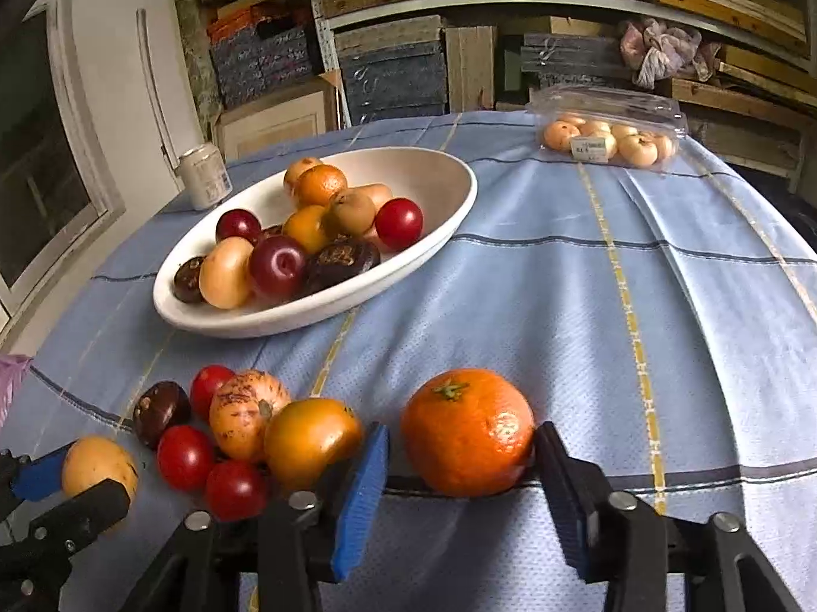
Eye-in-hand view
Along the viewing direction, how far away is the white plate, in millimeters? Digits only.
273
62mm wide hole, the orange seen at (468, 425) pass or not
Answer yes or no.
Yes.
